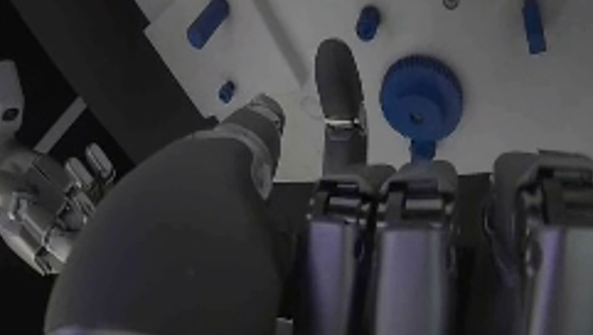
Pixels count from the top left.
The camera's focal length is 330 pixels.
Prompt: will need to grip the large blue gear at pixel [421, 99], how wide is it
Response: Roughly 5.8 cm

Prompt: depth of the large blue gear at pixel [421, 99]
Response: Roughly 21.6 cm

